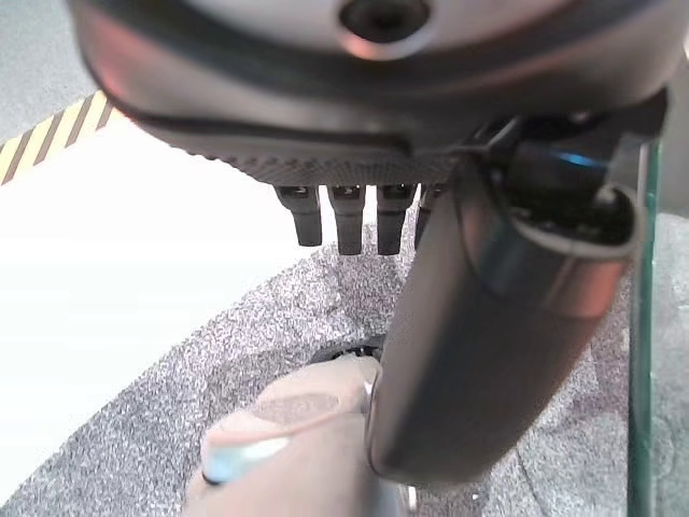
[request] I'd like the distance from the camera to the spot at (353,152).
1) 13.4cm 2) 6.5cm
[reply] 2)
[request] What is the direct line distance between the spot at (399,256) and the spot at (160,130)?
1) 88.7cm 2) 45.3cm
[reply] 2)
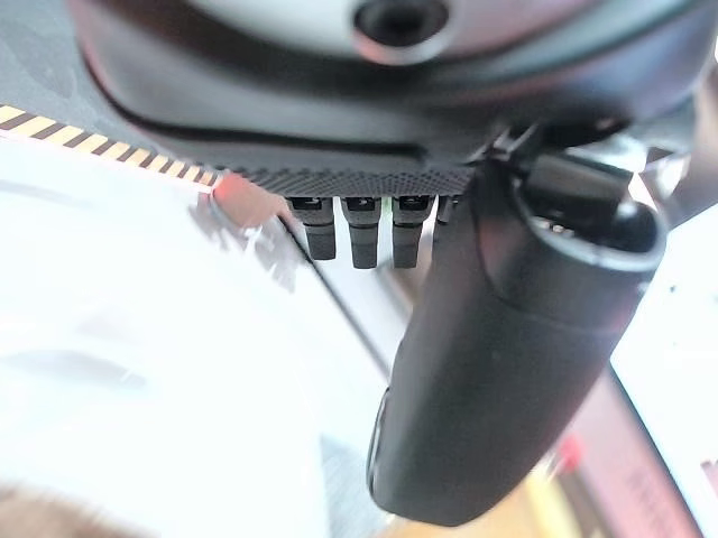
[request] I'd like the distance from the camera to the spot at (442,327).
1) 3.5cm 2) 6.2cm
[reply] 2)
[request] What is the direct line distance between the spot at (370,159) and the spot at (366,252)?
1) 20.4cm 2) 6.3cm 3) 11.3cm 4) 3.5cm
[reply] 3)
